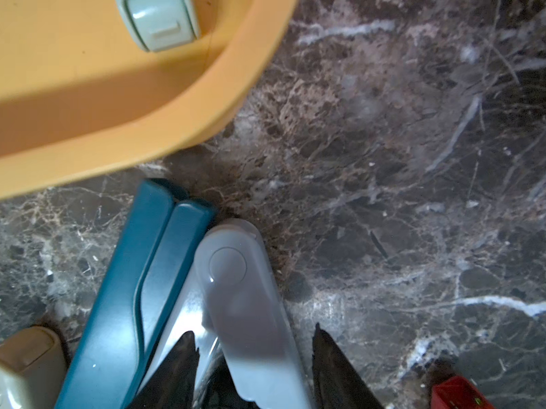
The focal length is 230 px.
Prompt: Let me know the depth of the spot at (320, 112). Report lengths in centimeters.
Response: approx. 12 centimeters

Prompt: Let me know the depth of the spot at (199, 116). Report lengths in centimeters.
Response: approx. 5 centimeters

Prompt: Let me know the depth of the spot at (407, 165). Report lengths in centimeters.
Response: approx. 13 centimeters

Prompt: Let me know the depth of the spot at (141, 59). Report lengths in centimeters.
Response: approx. 11 centimeters

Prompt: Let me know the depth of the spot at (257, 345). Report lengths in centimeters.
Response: approx. 10 centimeters

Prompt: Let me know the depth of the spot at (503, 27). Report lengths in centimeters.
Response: approx. 13 centimeters

